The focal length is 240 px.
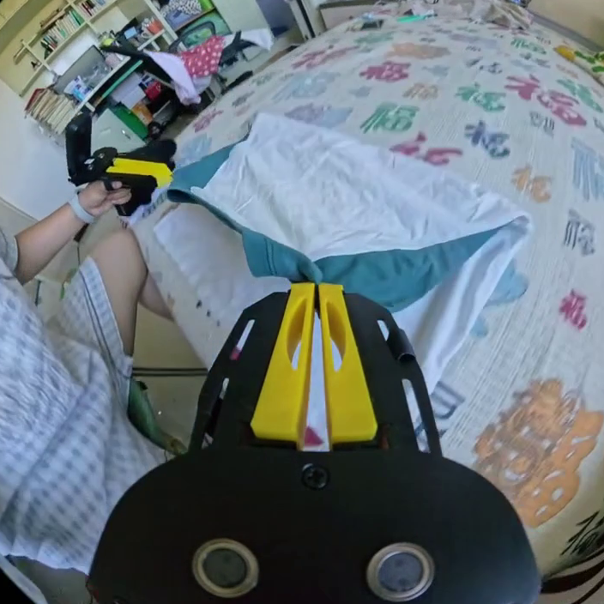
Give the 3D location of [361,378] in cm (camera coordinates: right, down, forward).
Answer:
(1.8, 2.4, 7.3)

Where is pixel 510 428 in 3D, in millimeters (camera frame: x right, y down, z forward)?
(216, 139, 176)

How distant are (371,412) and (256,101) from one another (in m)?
0.772

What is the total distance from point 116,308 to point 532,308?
2.294 feet

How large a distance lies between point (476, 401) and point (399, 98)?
0.537 m

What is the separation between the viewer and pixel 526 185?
0.740 feet

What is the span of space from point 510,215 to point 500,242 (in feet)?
0.147

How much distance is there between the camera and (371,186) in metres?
0.311

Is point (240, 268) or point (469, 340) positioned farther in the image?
point (240, 268)

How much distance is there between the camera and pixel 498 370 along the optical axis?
0.199m

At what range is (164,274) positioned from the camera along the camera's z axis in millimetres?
439

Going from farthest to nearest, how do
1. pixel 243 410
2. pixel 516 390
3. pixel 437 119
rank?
pixel 437 119 → pixel 516 390 → pixel 243 410

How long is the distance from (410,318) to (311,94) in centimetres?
56.3

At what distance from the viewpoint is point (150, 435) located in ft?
1.134

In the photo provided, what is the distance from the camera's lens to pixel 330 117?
1.308ft

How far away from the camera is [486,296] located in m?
0.220

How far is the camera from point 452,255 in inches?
9.14

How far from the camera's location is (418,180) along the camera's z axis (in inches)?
11.29

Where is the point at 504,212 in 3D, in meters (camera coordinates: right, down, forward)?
(0.259, -0.113, 0.228)

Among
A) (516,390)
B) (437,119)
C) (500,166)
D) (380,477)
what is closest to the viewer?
(380,477)

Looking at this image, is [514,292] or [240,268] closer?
[514,292]

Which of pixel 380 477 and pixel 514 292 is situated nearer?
pixel 380 477

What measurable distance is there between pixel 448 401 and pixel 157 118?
301.3 cm
